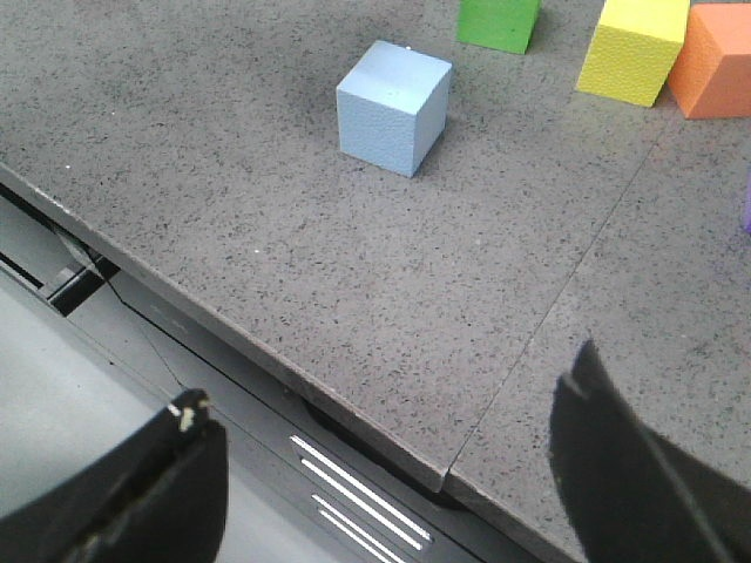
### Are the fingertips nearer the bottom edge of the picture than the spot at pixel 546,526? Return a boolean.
false

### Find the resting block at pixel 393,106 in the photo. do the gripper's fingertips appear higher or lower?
lower

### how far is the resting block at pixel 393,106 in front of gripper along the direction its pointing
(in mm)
289 mm

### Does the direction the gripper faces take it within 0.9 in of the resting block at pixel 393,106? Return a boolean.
false

